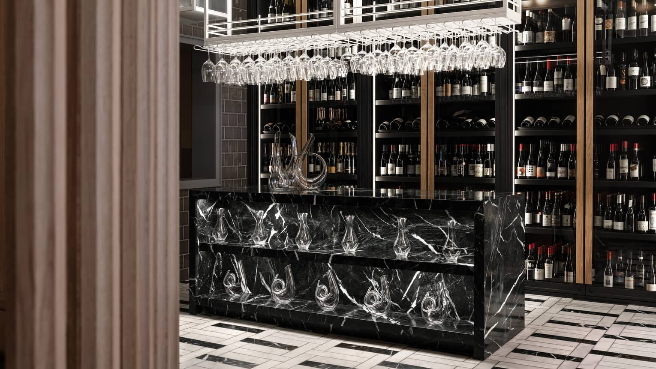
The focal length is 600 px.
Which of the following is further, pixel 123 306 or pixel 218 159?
pixel 218 159

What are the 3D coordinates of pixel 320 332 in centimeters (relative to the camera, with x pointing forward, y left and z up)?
(453, 6, -111)

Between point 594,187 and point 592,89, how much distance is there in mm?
893

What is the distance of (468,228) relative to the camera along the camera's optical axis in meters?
4.20

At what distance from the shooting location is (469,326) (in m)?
4.01

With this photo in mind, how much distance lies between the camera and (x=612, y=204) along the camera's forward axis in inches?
218

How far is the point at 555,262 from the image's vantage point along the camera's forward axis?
5797 millimetres

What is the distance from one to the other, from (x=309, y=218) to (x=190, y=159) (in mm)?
2754

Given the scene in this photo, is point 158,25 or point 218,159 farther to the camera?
point 218,159

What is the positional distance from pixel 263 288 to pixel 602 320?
274cm

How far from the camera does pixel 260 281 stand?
5035 millimetres

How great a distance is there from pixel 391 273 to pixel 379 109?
8.54 feet

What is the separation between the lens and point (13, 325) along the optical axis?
0.52 meters

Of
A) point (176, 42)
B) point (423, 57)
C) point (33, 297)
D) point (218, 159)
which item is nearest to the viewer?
point (33, 297)

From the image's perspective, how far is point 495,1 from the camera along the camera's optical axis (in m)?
3.88

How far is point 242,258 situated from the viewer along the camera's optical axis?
509 cm

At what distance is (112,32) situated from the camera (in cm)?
56

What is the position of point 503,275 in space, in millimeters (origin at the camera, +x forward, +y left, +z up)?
(4160, -1207, -628)

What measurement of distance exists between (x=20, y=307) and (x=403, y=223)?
387 cm

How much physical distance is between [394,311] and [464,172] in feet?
7.24

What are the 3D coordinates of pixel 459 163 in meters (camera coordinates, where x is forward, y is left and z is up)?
(6.16, -1.34, 0.22)

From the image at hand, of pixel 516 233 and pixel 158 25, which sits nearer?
pixel 158 25

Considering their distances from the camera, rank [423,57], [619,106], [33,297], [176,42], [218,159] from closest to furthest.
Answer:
[33,297]
[176,42]
[423,57]
[619,106]
[218,159]
